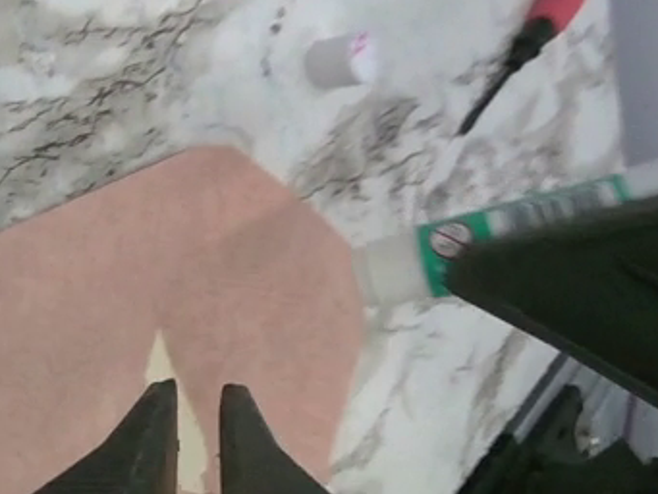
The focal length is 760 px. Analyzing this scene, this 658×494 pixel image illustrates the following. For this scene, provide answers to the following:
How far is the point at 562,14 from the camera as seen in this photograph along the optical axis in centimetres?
47.8

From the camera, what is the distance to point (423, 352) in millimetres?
388

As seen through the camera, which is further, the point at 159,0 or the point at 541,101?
the point at 541,101

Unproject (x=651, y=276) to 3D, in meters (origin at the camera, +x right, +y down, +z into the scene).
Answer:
(0.068, 0.007, 0.169)

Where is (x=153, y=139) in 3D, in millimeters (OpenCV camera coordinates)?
(-58, -35, 245)

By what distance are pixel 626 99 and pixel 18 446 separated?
0.58 metres

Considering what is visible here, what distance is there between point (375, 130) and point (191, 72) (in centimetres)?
11.3

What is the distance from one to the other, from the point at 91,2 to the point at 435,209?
218 millimetres

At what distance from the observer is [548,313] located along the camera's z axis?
0.585 feet

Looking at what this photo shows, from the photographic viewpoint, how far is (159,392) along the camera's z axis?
134mm

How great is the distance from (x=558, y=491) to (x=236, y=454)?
40.5 cm

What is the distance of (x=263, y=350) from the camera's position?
28.8 centimetres

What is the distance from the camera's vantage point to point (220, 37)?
0.889 ft

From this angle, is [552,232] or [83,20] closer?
[552,232]

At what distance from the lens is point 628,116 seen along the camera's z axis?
0.65m

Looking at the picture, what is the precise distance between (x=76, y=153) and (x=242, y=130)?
7.4 centimetres

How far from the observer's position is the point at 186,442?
254 mm

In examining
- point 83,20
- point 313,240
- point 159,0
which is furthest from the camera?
point 313,240

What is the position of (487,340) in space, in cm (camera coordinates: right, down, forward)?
(9.0, 5.5, 44.8)

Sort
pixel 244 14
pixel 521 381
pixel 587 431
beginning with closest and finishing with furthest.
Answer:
pixel 244 14, pixel 521 381, pixel 587 431

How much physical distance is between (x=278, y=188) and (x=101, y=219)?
86 millimetres

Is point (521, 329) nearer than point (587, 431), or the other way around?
point (521, 329)

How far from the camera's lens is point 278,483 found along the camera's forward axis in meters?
0.09
